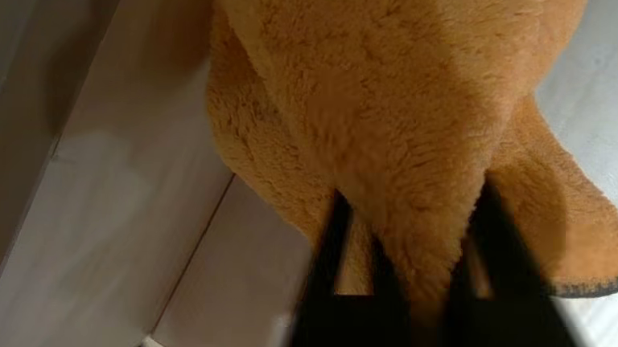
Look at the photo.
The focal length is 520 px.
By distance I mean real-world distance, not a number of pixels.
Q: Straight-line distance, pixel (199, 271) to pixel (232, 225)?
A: 35 millimetres
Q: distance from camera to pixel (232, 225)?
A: 288 millimetres
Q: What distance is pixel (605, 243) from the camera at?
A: 126 millimetres
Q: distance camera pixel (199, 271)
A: 298 millimetres
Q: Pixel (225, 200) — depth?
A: 289 millimetres
